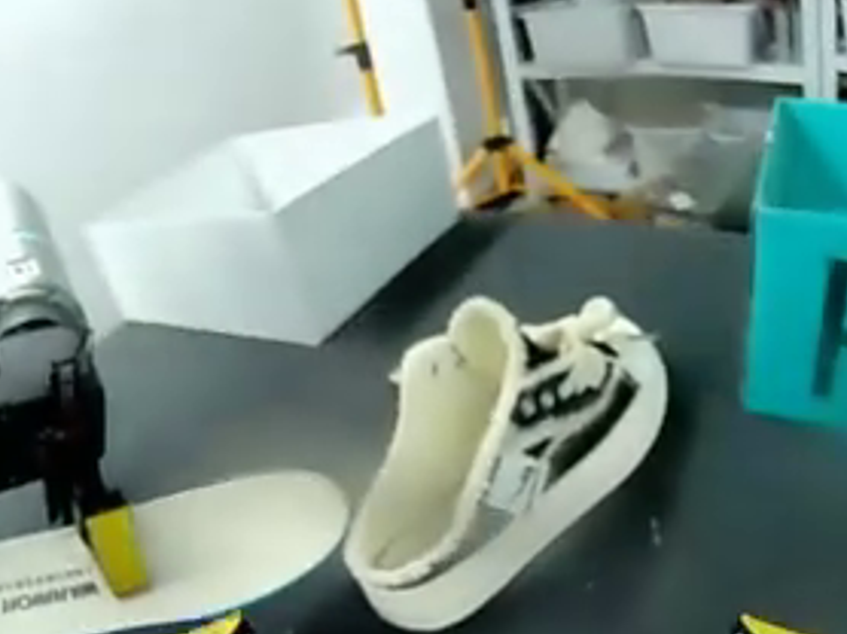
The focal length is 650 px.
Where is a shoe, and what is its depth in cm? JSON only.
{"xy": [525, 422], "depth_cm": 34.1}
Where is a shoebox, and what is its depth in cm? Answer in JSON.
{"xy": [272, 233], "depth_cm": 52.9}
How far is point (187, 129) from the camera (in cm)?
153.9
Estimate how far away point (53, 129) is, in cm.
118.7
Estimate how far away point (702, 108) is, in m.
2.277
